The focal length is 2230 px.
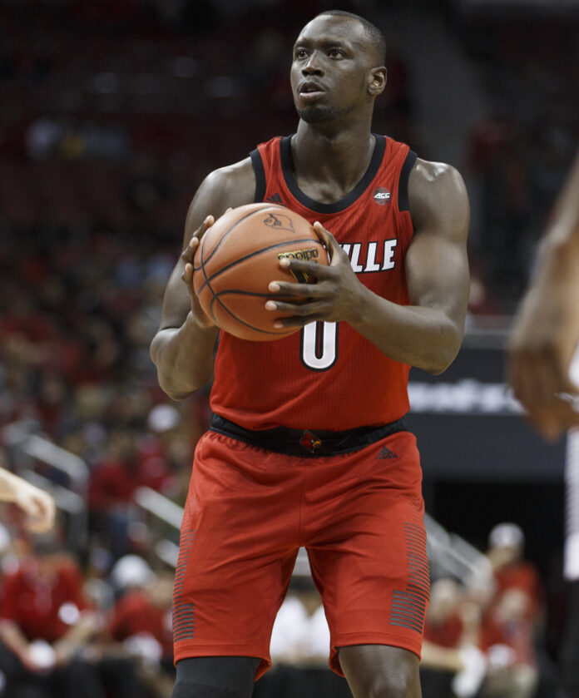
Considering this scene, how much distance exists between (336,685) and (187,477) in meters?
5.81

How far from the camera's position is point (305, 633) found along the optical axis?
18.2 m

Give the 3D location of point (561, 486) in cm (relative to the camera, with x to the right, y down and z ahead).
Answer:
(350, 176, 2862)

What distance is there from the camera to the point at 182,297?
722 centimetres

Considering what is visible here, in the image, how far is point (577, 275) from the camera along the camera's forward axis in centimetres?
417

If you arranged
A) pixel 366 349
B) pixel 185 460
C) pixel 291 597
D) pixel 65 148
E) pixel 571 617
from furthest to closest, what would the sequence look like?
pixel 65 148 → pixel 185 460 → pixel 291 597 → pixel 366 349 → pixel 571 617

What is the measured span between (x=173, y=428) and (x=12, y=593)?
23.9 ft

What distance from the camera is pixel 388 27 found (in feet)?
123

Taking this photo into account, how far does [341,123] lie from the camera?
7285 millimetres

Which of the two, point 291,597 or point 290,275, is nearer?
point 290,275

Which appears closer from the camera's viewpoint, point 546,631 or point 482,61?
point 546,631

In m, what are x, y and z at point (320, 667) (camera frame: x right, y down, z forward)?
(0.24, 2.43, 17.02)

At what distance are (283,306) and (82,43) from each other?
98.6ft

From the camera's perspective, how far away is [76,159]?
3256cm

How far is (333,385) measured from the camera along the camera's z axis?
7.00 metres

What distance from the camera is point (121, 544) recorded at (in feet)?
68.9

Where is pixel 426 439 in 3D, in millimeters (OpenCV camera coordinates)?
(1349, 894, 21969)

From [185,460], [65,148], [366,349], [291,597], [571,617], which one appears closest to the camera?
[571,617]

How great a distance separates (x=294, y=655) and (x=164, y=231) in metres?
14.6

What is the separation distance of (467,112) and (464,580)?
13993mm

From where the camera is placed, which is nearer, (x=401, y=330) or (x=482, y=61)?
(x=401, y=330)

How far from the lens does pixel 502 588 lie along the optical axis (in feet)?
75.0

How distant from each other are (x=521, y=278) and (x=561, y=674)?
81.1 feet
